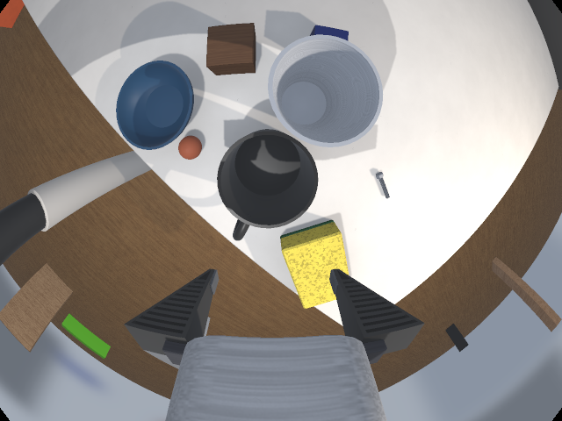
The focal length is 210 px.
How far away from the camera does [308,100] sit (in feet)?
0.700

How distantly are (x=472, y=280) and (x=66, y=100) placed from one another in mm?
3984

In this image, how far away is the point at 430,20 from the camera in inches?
6.49

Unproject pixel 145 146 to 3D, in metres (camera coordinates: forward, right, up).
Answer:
(0.193, -0.148, 0.070)

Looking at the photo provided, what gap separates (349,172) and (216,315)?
5.240ft

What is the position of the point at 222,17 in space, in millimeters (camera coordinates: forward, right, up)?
(168, -67, 224)

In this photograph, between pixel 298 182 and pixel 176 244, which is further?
pixel 176 244

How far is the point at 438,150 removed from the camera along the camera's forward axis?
0.803 feet

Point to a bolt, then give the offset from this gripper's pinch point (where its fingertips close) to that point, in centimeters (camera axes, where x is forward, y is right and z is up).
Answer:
(380, 177), offset (12.0, 13.0, 8.2)

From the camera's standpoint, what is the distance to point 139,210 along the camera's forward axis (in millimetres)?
1099

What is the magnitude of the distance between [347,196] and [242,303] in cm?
138.6

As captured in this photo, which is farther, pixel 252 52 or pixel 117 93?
pixel 117 93

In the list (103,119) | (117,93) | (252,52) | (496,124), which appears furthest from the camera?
(103,119)

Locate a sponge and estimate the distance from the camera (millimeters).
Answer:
(314,260), 256 millimeters

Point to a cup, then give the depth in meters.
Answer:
(325, 90), 0.202 meters

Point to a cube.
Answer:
[231, 49]

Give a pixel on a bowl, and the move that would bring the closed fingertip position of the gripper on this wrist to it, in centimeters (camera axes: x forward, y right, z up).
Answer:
(154, 104), offset (7.3, -14.5, 16.5)

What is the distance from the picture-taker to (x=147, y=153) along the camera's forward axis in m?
0.226

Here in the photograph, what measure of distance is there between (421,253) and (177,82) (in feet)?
1.449

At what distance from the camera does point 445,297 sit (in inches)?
65.24

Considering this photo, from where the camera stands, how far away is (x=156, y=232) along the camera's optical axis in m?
1.165

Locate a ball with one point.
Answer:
(190,147)

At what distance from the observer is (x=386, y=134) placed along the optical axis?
0.235m
